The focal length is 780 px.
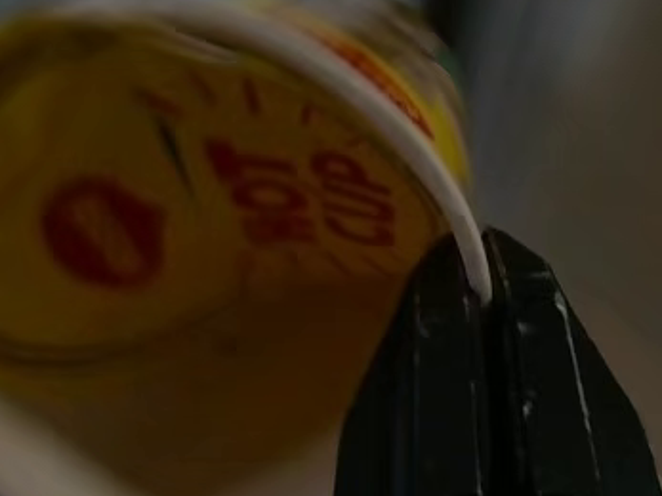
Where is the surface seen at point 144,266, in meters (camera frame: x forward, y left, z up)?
(0.140, 0.032, -0.003)

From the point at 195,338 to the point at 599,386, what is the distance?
0.299 feet

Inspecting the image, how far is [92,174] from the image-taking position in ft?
0.412

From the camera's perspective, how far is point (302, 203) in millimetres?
137

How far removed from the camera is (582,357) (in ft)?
0.247

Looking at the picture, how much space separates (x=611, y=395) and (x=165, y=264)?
0.091 metres

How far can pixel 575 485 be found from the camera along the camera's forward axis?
0.065 m

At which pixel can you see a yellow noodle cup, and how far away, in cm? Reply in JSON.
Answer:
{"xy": [153, 283], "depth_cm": 14.3}

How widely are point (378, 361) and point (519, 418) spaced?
0.017 m

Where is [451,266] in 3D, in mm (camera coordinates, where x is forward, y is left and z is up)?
(88, -14, -2)

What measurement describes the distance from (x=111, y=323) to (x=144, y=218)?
0.75 inches

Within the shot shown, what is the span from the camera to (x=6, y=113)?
109mm

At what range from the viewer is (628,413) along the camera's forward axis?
0.071 meters

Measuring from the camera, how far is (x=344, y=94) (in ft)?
0.288

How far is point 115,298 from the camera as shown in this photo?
139mm
